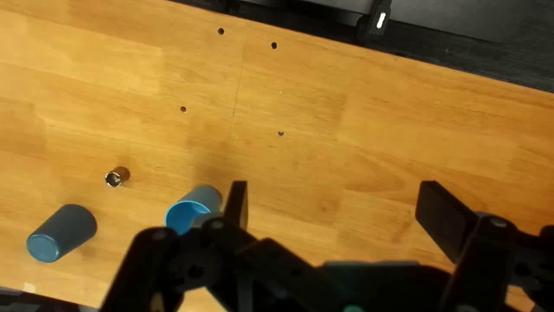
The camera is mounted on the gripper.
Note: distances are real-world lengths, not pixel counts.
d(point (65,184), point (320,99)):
0.474 m
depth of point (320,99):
0.483 m
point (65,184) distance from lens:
0.570 m
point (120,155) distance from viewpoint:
0.543 m
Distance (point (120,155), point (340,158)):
0.371 m
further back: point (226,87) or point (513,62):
point (513,62)
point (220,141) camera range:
0.520 m
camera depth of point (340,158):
0.510 m
